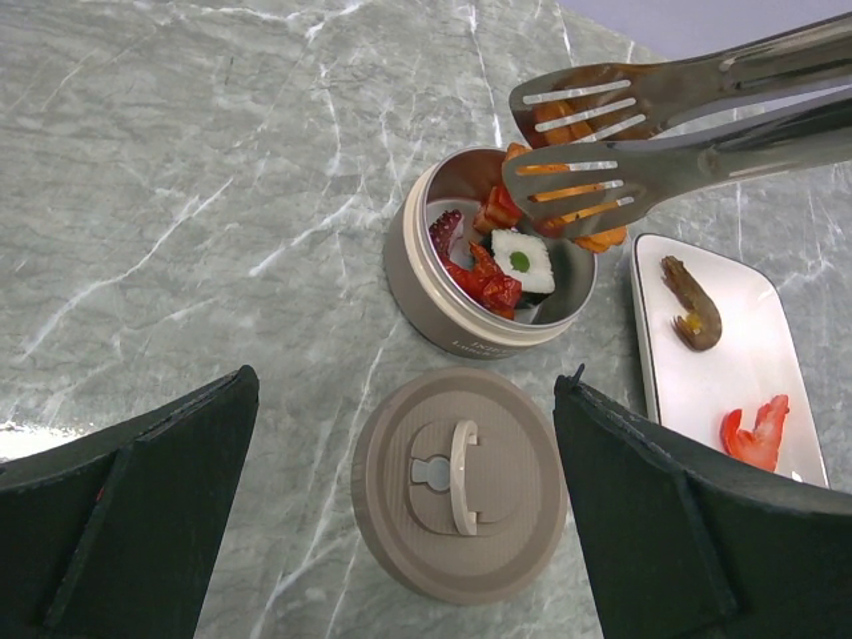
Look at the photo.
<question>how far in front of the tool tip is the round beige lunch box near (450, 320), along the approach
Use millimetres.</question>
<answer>Approx. 87 mm.</answer>
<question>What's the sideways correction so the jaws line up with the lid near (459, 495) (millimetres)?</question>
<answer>That's 22 mm to the right.</answer>
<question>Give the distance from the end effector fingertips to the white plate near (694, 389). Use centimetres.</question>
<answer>29.1 cm from the fingertips.</answer>
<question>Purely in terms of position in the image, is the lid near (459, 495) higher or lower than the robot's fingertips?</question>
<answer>The lid near (459, 495) is lower in the image.</answer>
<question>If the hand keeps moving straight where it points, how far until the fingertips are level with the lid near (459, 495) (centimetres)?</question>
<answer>0.7 cm along the approach axis.</answer>
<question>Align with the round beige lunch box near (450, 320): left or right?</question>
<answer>right</answer>
